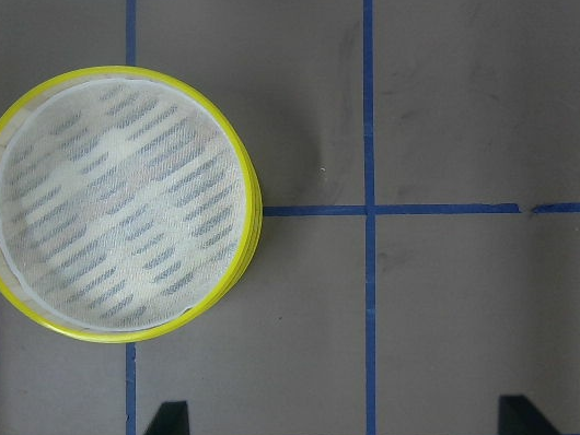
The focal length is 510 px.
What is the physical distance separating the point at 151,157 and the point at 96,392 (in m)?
0.26

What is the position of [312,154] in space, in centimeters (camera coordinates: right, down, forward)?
(2.3, -6.4, 51.5)

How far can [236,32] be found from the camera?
0.52 m

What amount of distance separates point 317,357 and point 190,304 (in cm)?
15.8

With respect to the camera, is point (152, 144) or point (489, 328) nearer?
point (152, 144)

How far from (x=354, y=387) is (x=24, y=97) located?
39.8cm

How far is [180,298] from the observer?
0.43 metres

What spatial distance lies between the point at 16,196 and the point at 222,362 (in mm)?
246

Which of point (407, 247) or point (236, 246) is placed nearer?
point (236, 246)

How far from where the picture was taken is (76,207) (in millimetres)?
433

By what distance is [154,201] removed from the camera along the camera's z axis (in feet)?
1.42

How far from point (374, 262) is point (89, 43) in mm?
367

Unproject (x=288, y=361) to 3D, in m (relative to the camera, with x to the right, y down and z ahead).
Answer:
(-0.002, 0.147, 0.515)

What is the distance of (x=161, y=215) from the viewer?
0.43 metres

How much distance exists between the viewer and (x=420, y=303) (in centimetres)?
51.3

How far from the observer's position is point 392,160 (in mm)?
513

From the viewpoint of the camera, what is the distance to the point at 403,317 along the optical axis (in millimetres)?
513

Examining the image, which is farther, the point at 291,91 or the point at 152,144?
the point at 291,91

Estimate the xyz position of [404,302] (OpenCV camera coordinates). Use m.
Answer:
(0.117, 0.087, 0.513)

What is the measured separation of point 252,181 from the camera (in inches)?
15.69

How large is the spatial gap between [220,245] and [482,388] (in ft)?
1.01
